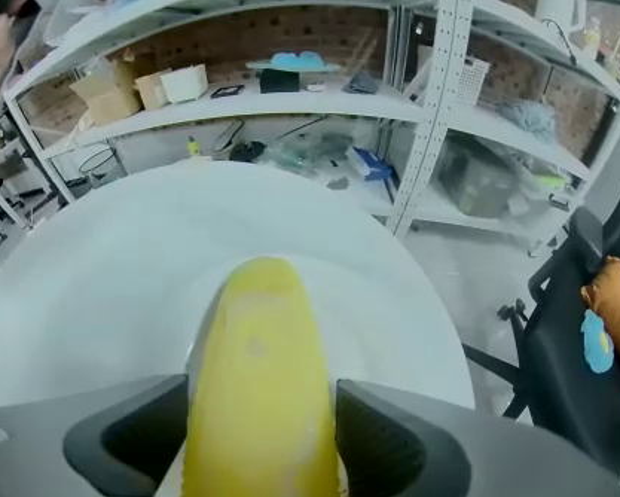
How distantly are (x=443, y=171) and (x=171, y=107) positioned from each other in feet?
4.161

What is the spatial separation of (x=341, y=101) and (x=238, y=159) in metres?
0.661

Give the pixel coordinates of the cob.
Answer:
(259, 341)

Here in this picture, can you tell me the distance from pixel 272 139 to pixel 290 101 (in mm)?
627

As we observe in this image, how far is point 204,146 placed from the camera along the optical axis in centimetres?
128.9

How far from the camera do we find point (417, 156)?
2.609 ft

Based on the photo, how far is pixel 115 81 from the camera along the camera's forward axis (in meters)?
0.583

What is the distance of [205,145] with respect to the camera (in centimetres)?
128.2

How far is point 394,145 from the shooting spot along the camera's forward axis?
1298mm

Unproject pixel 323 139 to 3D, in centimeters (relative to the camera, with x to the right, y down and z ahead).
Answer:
(8.9, -60.7, 121.4)

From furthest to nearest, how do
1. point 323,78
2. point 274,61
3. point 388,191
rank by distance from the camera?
point 388,191 → point 323,78 → point 274,61

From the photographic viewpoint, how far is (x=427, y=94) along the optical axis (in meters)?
0.634

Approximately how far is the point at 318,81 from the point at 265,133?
0.577m

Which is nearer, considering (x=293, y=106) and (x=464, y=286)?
(x=293, y=106)

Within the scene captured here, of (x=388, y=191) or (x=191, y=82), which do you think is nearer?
(x=191, y=82)

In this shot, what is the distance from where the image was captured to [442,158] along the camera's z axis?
1072 mm

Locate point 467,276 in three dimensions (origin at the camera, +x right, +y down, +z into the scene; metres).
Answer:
(0.726, 0.112, 0.960)

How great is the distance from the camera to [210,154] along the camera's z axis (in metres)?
1.257
